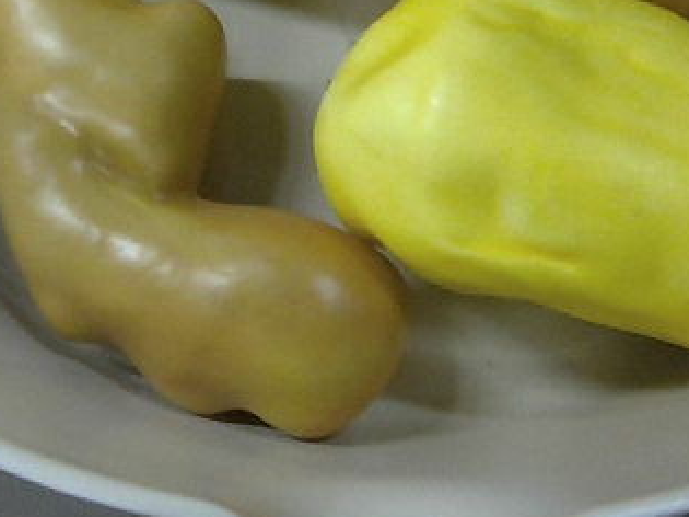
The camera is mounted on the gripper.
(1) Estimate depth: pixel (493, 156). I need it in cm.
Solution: 15.4
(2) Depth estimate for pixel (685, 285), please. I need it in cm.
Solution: 15.8
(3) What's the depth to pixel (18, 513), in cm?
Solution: 20.4
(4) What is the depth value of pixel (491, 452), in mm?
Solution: 170
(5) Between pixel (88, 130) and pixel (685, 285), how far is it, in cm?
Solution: 9.9
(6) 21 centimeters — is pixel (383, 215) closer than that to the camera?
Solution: Yes.
